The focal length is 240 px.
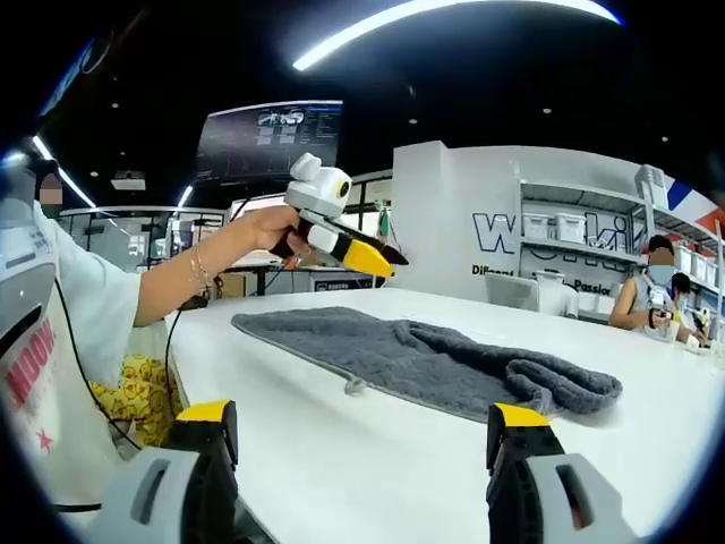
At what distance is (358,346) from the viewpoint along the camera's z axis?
384mm

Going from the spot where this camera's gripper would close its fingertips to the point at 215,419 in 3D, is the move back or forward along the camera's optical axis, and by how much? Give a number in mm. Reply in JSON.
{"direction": "back", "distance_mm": 51}

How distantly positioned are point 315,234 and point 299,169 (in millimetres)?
97

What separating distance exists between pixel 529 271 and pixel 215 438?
2871mm

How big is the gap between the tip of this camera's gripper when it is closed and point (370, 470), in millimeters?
80

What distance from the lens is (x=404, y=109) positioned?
2319 millimetres

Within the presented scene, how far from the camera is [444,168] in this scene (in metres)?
2.581

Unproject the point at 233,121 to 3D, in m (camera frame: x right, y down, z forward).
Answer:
(-0.519, -0.682, 0.669)

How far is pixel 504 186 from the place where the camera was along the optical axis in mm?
2281

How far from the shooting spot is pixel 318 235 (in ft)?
0.799

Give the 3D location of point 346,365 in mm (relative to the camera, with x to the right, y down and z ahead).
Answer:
(-23, 100, 313)

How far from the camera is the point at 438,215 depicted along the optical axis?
266.7 centimetres

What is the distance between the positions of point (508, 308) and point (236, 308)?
1.056 metres

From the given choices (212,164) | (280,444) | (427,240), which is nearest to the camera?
(280,444)

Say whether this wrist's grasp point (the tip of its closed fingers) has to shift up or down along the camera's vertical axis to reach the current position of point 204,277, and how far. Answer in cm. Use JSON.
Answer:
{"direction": "up", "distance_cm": 7.7}

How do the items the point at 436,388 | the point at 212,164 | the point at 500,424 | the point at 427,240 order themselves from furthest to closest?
1. the point at 427,240
2. the point at 212,164
3. the point at 436,388
4. the point at 500,424

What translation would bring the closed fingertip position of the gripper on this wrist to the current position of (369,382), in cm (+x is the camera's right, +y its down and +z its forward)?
(-0.3, 5.6, 15.0)

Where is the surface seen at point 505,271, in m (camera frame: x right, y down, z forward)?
(1.629, -0.234, 2.378)

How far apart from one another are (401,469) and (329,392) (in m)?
0.133

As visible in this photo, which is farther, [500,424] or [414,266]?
[414,266]

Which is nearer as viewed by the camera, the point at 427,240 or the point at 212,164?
the point at 212,164

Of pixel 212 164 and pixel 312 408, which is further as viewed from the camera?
pixel 212 164

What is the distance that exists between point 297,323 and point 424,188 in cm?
279.9

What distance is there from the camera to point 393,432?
192mm

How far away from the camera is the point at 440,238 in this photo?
2.732 m

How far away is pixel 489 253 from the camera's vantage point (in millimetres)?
2487

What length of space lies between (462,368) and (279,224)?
32.0cm
